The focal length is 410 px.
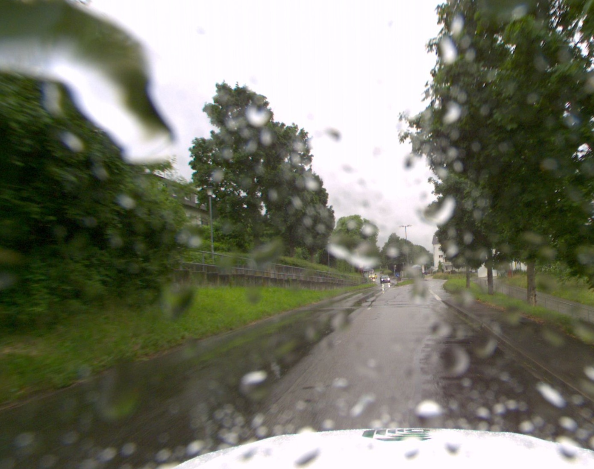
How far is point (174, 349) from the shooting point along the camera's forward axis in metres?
9.59

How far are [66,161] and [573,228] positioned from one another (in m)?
10.5

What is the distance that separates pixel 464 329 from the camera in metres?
9.81

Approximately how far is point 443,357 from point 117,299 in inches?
313

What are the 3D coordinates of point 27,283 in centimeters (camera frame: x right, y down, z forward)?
(-437, 88, 817)

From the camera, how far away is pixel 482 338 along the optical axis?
332 inches

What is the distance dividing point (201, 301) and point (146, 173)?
5.99 metres

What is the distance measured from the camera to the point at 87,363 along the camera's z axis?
7.48 metres

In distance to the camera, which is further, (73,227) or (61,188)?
(73,227)

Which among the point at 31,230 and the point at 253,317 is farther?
the point at 253,317

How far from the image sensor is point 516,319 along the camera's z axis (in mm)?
9963

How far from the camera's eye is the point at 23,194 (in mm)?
8081

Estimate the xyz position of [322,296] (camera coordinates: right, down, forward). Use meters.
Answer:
(1.81, 3.91, 26.20)

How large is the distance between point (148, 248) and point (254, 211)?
54.3 ft

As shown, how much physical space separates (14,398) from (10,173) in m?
4.65

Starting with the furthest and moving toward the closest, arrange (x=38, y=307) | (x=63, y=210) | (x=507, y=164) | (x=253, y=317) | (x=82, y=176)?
1. (x=253, y=317)
2. (x=63, y=210)
3. (x=82, y=176)
4. (x=38, y=307)
5. (x=507, y=164)

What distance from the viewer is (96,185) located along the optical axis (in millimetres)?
9160

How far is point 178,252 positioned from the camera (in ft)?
40.8

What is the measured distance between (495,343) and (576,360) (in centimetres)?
220

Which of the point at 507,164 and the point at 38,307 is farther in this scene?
the point at 38,307

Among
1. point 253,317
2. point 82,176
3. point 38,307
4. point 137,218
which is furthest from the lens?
point 253,317

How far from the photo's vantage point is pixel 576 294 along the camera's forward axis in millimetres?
30572

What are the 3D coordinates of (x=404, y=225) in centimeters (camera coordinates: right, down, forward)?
(1570, -128, 5826)
